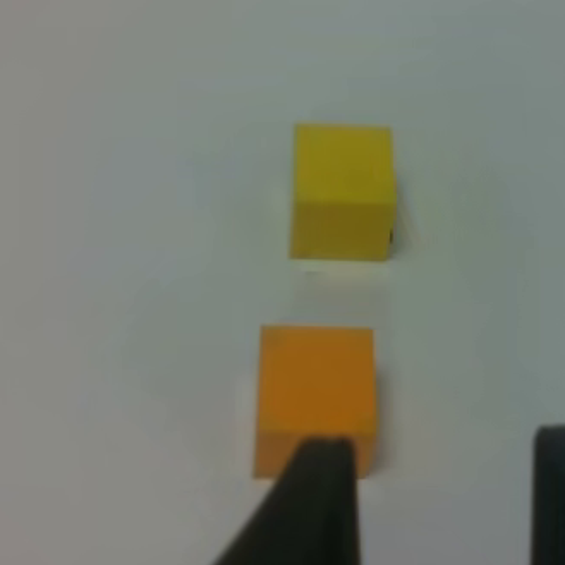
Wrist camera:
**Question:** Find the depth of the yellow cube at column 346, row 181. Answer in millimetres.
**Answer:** 407

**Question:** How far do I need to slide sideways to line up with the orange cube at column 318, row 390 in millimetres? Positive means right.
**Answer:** -24

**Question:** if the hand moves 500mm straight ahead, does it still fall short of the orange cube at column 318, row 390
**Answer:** No.

